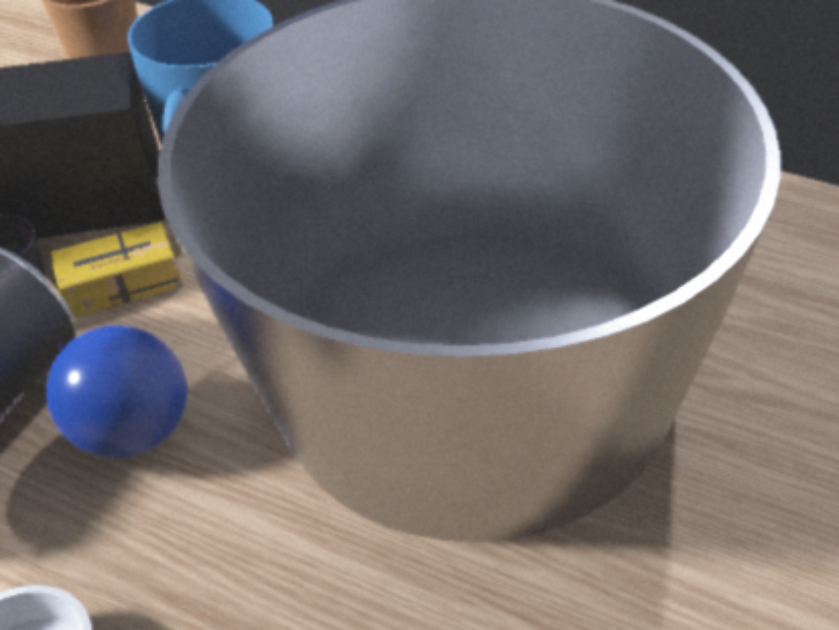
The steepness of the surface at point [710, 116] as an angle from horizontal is 82 deg.
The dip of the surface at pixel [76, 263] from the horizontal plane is 0 deg.
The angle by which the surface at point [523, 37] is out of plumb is 8 deg.
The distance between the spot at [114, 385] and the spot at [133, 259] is 0.11 m.
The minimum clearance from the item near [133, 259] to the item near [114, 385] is 0.06 m.
